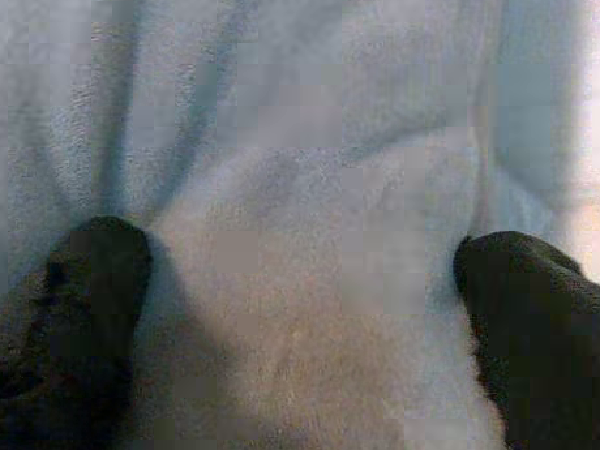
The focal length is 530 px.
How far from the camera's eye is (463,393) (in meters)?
0.092

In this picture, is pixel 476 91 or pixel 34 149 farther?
pixel 476 91

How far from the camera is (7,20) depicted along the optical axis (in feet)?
0.293

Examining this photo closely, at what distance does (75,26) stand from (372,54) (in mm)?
56

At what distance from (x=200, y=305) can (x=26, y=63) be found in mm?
53

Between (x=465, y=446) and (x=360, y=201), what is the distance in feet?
0.149

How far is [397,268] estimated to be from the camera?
100 mm

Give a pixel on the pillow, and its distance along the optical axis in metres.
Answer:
[231, 52], 0.098 metres

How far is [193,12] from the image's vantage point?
96mm

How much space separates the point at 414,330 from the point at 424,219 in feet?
0.071

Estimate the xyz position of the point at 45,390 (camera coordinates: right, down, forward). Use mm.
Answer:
(-31, 20, 62)

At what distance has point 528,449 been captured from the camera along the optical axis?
7.9cm

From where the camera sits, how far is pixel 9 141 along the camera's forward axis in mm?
87

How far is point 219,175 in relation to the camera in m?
0.100

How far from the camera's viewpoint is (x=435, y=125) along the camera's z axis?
0.349 ft

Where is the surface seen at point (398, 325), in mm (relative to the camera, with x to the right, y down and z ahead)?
(17, 18, 96)
